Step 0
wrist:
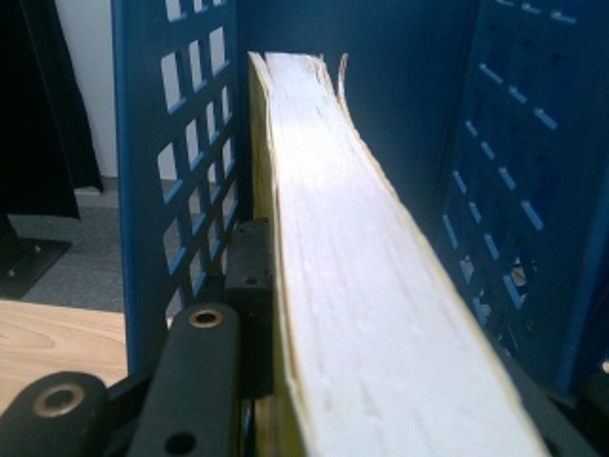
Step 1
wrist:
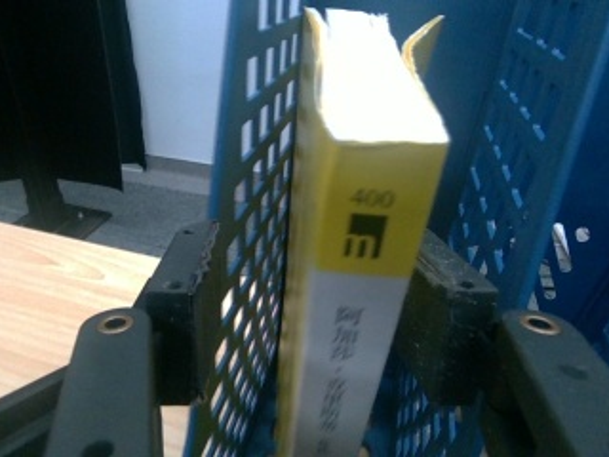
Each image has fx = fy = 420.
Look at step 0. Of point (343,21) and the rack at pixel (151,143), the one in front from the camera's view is the rack at pixel (151,143).
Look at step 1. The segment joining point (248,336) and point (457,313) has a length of 0.130 m.
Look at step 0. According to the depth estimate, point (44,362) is 0.298 m from the camera.
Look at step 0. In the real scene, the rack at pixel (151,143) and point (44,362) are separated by 0.296 m, point to point.
